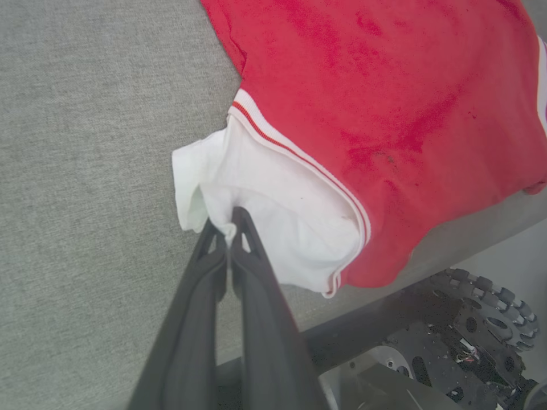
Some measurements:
pixel [452, 189] range from camera:
195 mm
d(pixel [452, 189], pixel [506, 228]):
121 mm
pixel [13, 322] camera range:
131 mm
pixel [519, 183] depth value:
225 mm
lens-to-pixel [329, 185] distance:
177 mm
farther object (pixel [407, 363] | pixel [506, 228]):
Pixel [407, 363]
pixel [13, 322]–pixel [519, 183] distance:
348 mm
true distance pixel [351, 368] to pixel [407, 363]:
100 mm
